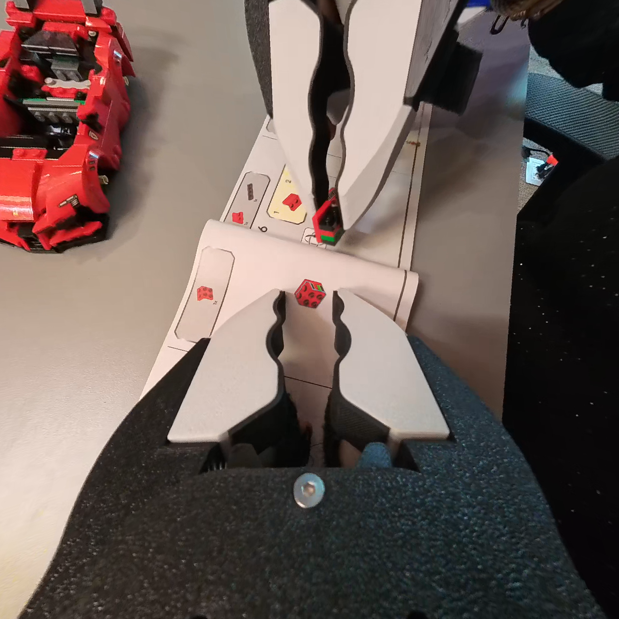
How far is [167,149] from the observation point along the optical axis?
0.603ft

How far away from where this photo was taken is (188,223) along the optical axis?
0.549ft

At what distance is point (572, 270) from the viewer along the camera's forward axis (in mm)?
170

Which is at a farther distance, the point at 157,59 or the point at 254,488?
the point at 157,59

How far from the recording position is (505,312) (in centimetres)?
16.7

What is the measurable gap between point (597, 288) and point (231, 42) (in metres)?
0.330

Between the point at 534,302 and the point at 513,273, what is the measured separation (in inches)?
1.02

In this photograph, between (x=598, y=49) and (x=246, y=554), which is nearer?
(x=246, y=554)

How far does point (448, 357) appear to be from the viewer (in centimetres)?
15.5

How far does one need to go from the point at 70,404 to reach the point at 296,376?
114mm

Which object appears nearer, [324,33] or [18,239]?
[324,33]

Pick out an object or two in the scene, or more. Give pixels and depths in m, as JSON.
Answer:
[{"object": "floor", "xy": [562, 335], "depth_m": 0.156}, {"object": "booklet", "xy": [301, 264], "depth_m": 0.149}, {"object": "red car", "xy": [57, 134], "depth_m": 0.147}]

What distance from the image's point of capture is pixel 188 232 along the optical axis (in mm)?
166

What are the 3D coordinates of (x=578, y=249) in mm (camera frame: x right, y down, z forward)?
(181, -40, 174)

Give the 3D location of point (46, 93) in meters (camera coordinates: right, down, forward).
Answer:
(-0.170, -0.140, 0.168)

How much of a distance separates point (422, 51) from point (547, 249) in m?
0.168

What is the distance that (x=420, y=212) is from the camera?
0.610ft

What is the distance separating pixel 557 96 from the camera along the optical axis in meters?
0.285
